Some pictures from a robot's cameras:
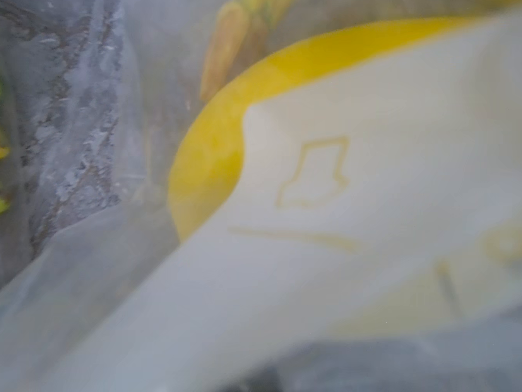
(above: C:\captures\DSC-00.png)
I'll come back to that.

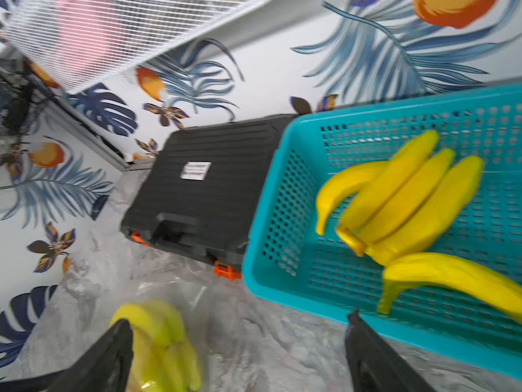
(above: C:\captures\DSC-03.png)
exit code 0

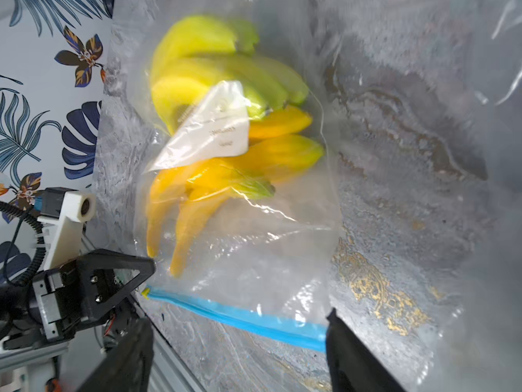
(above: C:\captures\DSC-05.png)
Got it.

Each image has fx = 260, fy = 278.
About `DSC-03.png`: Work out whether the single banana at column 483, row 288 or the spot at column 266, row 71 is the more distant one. The spot at column 266, row 71
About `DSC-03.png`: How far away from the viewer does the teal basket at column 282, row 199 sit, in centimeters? 38.2 cm
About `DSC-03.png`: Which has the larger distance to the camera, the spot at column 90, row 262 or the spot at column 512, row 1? The spot at column 90, row 262
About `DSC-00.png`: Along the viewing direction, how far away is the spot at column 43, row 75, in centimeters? 13.5 cm
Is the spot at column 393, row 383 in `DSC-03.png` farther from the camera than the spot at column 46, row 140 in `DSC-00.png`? No
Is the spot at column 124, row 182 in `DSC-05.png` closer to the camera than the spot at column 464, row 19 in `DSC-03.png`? No
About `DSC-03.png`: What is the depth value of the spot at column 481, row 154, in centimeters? 34.9 cm
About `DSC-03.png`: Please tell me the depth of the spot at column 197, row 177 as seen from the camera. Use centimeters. 50.6 cm
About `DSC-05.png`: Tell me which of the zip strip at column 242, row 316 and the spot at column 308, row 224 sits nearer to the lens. The spot at column 308, row 224
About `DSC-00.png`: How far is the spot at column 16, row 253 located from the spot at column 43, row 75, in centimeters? 9.3 cm
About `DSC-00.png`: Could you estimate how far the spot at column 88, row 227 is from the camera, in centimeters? 13.2 cm
